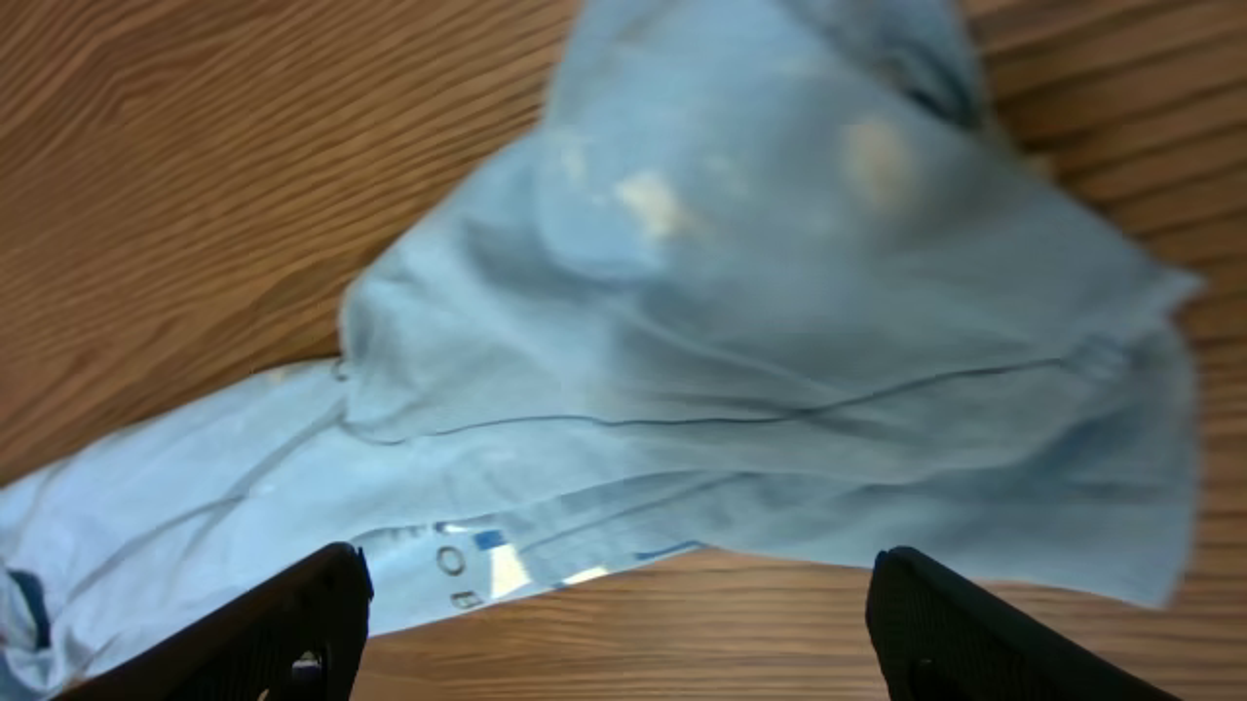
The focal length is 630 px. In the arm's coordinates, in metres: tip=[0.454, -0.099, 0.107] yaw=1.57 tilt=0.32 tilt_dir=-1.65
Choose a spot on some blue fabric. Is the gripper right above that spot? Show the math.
Blue fabric: pixel (751, 330)
Going straight down, the gripper lands at: (718, 360)
Offset right in the picture ~ 0.008 m
Offset up in the picture ~ 0.010 m
Picture right, in the arm's axes = (cos(yaw), sin(yaw)) = (cos(1.57), sin(1.57)) = (0.001, 1.000)
Picture up, in the arm's axes = (-sin(yaw), cos(yaw)) = (-1.000, 0.001)
Move = offset right * picture right + offset up * picture up = 0.008 * (0.001, 1.000) + 0.010 * (-1.000, 0.001) = (-0.010, 0.008) m
Goal = tip + move = (0.454, -0.099) + (-0.010, 0.008) = (0.444, -0.091) m
Distance to move = sqrt((-0.010)**2 + 0.008**2) = 0.013 m
Lined up (within 0.02 m)? 0.013 < 0.02, so yes
